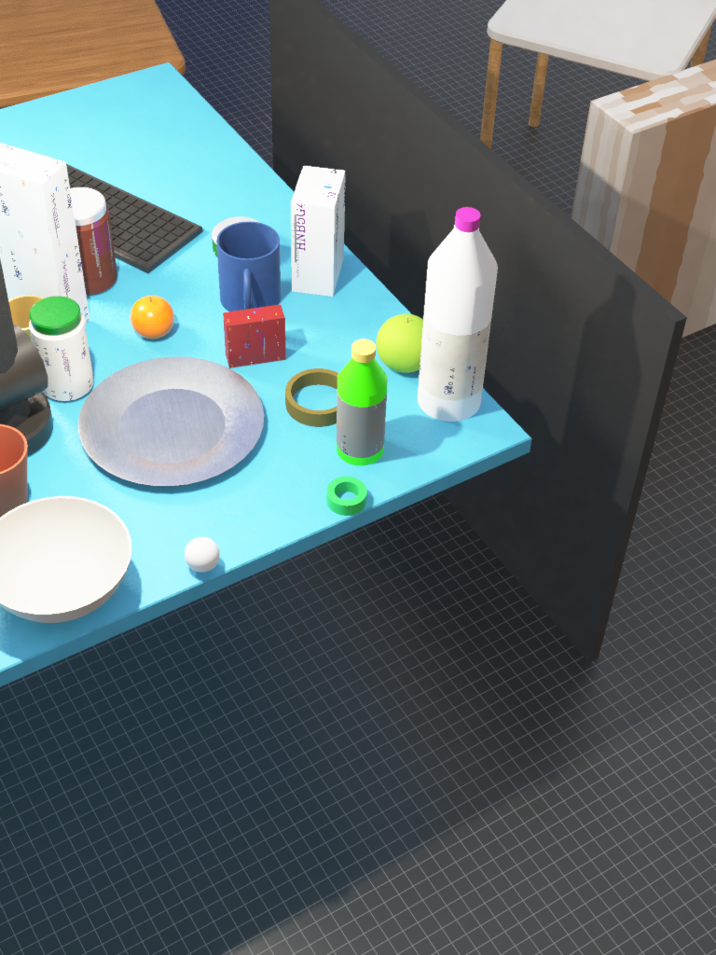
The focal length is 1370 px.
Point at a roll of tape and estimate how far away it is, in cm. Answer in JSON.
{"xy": [306, 381], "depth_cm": 190.3}
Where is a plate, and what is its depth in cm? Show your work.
Pixel: (171, 421)
Edge pixels: (78, 421), (263, 421)
Span in the image = 263 - 78 = 185 px
Physical span ≈ 24.6 cm
Distance from the camera = focal length * physical span / span in the image = 1370 * 24.6 / 185 = 182.2 cm
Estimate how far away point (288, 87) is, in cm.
259.7
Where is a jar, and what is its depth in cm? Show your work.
Pixel: (61, 347)
Edge pixels: (51, 297), (72, 399)
Span in the image = sqrt((72 - 51)^2 + (399 - 297)^2) = 104 px
Physical span ≈ 14.3 cm
Distance from the camera = focal length * physical span / span in the image = 1370 * 14.3 / 104 = 188.4 cm
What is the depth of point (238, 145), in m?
2.311
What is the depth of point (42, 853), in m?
2.132
